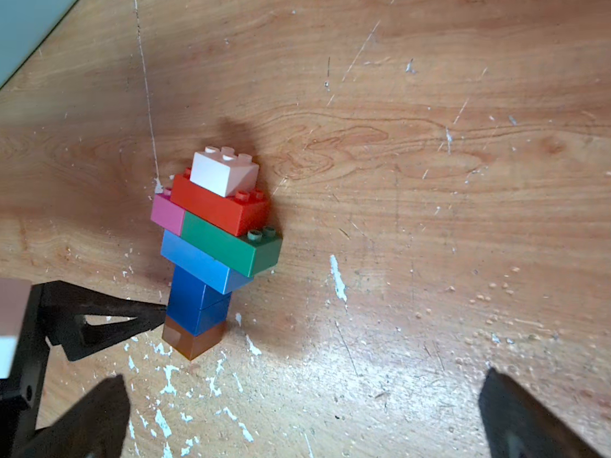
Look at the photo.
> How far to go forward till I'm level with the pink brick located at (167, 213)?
16.2 centimetres in the pointing direction.
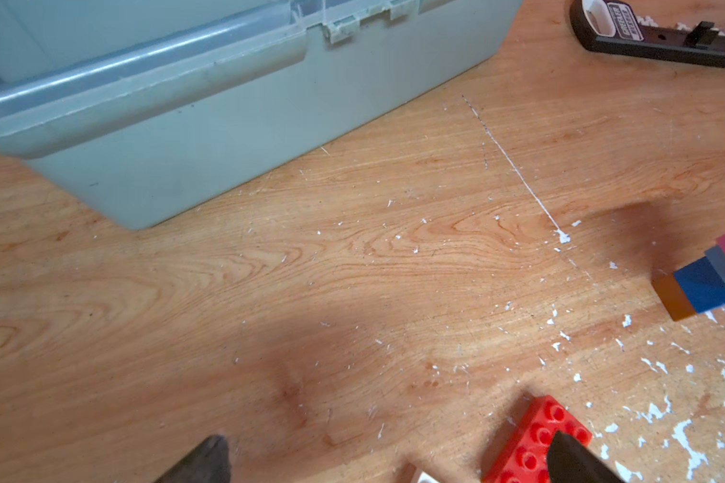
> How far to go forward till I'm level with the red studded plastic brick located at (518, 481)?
4.7 centimetres in the pointing direction.
